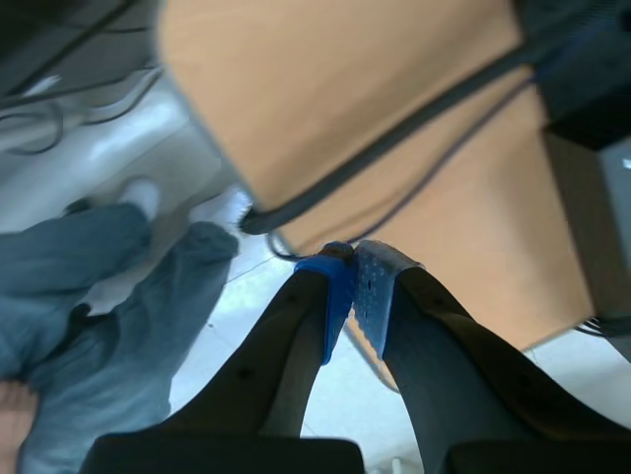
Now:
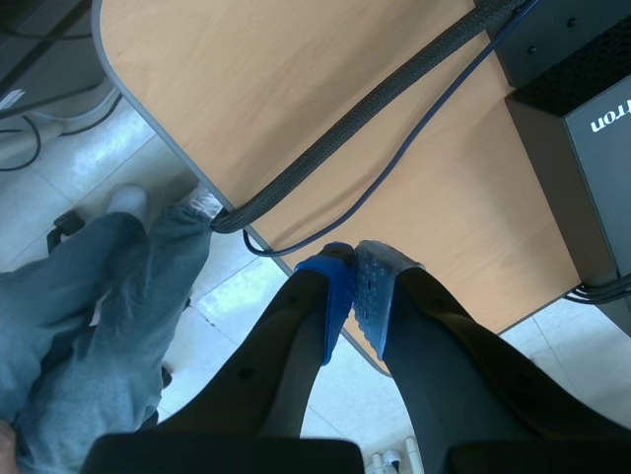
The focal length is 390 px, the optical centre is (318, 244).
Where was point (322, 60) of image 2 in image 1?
[368, 76]
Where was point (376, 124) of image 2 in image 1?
[412, 143]
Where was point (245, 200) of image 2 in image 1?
[275, 204]
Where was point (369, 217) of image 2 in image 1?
[394, 232]
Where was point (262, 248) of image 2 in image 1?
[287, 253]
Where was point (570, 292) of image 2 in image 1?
[582, 324]
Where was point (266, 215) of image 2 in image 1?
[296, 221]
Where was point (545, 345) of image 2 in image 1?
hidden
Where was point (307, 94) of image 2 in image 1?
[349, 107]
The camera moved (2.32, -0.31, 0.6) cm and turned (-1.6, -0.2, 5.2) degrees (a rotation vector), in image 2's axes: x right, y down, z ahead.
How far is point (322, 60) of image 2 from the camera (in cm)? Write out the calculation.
Match in image 1: (368, 76)
Lens distortion: small
With the camera's turn undone = (368, 76) rotated by (1.6, 0.2, -5.2) degrees = (354, 59)
Disparity in x = 354 - 322 = 32 px
Pixels from centre = 354 - 318 = 36 px
Depth = (focal length × move right - pixels from centre × move ahead) / disparity = (390 × 2.32 - 36 × 0.6) / 32 = (904.8 - 21.6) / 32 = 883.2 / 32 = 27.6 cm
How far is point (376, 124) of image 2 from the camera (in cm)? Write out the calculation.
Match in image 1: (412, 143)
Lens distortion: small
With the camera's turn undone = (412, 143) rotated by (1.6, 0.2, -5.2) degrees = (404, 123)
Disparity in x = 404 - 376 = 28 px
Pixels from centre = 404 - 318 = 86 px
Depth = (focal length × move right - pixels from centre × move ahead) / disparity = (390 × 2.32 - 86 × 0.6) / 28 = (904.8 - 51.6) / 28 = 853.2 / 28 = 30.5 cm
